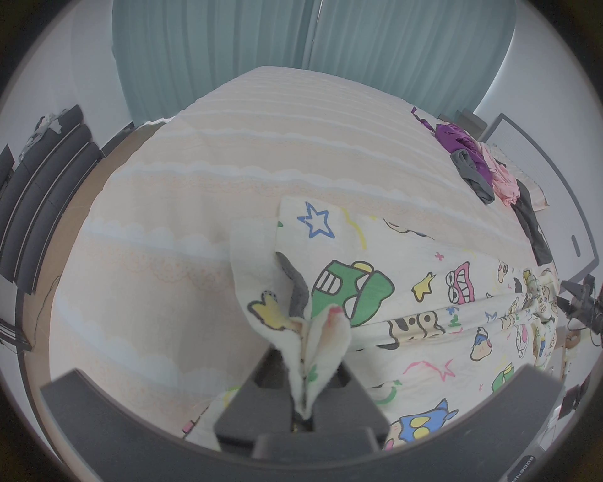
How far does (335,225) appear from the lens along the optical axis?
110 mm

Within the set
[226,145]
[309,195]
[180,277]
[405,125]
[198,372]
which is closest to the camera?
[198,372]

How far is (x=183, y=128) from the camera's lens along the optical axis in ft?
0.551

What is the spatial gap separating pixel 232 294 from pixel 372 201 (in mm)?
132

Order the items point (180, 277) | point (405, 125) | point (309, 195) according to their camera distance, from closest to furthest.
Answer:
1. point (180, 277)
2. point (309, 195)
3. point (405, 125)

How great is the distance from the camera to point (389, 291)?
0.284 ft

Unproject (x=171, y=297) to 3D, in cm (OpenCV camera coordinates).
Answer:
(-7.4, 3.2, 7.5)

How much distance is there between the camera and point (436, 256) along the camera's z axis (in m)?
0.106

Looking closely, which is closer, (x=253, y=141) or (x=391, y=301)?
(x=391, y=301)

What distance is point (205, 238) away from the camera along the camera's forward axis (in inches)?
3.81

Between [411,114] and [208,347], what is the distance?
86.2cm

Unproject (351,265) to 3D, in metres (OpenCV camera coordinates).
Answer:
(0.029, 0.014, 0.092)

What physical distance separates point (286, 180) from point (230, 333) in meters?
0.118

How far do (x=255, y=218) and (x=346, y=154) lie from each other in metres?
0.134

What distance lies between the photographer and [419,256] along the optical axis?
4.02 inches

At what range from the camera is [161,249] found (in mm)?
87

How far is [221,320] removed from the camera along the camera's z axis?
0.075m

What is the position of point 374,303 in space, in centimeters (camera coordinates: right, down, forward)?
(4.1, 3.5, 8.2)

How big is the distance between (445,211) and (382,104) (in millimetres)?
523

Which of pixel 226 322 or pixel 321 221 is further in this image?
pixel 321 221

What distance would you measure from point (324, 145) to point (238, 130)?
0.107 meters

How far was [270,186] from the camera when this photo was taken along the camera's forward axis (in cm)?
12.8

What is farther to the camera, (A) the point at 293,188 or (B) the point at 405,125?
(B) the point at 405,125
